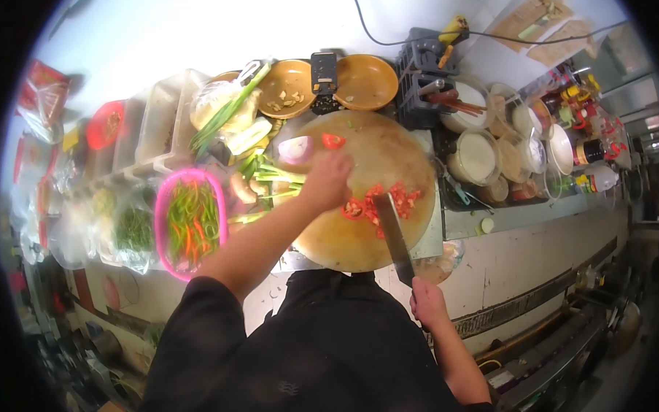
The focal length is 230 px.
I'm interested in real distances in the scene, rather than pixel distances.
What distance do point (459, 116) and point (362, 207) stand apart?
376mm

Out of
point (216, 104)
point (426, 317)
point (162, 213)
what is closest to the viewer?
point (426, 317)

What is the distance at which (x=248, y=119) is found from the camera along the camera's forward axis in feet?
1.653

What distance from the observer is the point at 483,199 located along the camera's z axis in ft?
1.833

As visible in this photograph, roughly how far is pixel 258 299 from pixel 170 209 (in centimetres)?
97.5

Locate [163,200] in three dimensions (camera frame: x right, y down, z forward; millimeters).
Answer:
(-508, -18, 548)

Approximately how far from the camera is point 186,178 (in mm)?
549

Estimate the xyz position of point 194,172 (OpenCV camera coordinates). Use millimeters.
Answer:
(-364, -89, 521)

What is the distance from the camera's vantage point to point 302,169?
543 mm

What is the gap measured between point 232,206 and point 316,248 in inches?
10.49

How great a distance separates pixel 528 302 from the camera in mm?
1264

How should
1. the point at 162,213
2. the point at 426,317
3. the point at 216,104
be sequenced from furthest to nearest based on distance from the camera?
the point at 162,213
the point at 216,104
the point at 426,317

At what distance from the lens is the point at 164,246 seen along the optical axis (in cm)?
53.3

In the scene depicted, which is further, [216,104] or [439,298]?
[216,104]

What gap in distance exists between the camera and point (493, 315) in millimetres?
1309

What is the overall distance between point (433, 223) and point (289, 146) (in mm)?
439

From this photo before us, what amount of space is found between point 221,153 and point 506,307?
2.133m

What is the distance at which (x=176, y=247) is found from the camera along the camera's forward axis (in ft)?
1.782

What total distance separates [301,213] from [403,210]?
0.928 ft

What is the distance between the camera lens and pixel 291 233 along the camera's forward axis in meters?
0.407

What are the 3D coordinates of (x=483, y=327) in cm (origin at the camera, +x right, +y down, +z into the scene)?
(125.2, 100.9, 132.2)

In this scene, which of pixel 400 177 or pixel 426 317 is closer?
pixel 426 317
